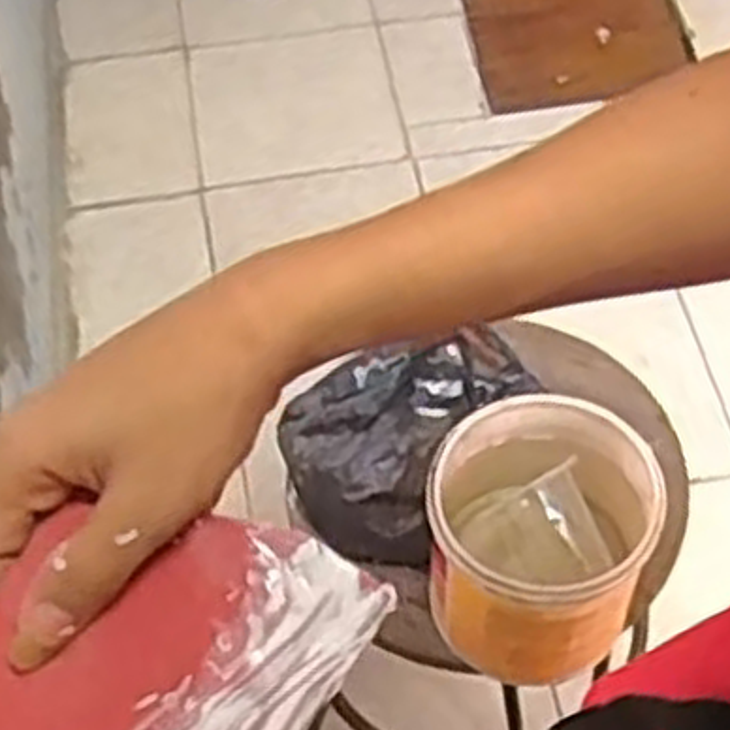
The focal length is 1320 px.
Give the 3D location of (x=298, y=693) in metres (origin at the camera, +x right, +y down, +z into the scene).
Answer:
(-0.022, 0.106, 0.421)

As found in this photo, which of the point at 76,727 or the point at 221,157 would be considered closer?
the point at 76,727

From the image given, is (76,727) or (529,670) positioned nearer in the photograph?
(76,727)

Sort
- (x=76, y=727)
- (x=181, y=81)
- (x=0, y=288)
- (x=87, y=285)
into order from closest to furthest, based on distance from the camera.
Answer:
(x=76, y=727) < (x=0, y=288) < (x=87, y=285) < (x=181, y=81)

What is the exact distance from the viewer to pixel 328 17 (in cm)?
207.7

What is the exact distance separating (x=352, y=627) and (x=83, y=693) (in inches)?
3.46

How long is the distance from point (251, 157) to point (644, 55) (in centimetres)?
67.5

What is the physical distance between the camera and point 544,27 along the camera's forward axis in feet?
6.927

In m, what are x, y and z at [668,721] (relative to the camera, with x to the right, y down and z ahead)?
(0.104, 0.122, 0.441)

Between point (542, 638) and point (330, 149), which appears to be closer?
point (542, 638)

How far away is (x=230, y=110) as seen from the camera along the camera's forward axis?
195.7 centimetres

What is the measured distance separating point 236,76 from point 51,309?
1.613 feet

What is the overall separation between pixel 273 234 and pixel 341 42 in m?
0.374

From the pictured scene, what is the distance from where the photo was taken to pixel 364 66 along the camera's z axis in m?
1.997

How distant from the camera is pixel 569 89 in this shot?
2.038 metres

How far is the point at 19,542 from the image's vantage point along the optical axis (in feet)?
1.409

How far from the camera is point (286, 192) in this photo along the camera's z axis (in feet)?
6.133

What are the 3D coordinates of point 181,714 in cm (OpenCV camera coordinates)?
(-5.9, 11.2, 42.0)

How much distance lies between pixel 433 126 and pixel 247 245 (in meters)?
0.332

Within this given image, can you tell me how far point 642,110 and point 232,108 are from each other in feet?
5.149

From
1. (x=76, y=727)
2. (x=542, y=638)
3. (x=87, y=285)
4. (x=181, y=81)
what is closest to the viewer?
(x=76, y=727)

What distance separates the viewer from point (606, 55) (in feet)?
6.883

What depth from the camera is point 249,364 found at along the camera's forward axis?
1.389 feet
